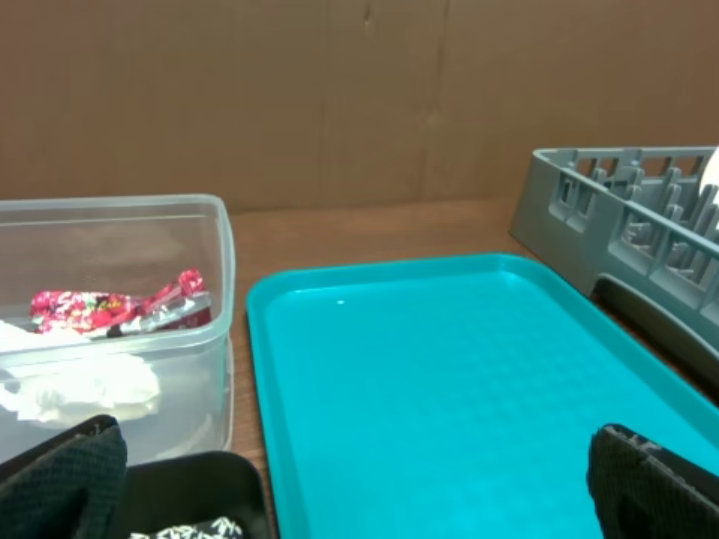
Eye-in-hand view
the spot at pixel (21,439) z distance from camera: 23 centimeters.
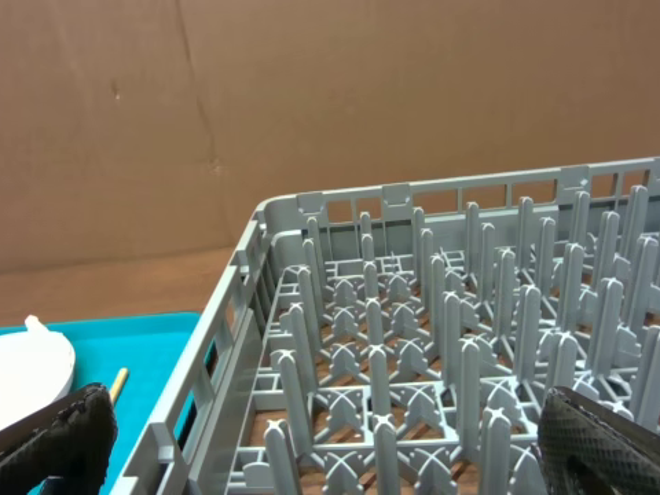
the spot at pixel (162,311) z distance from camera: 50 centimeters.
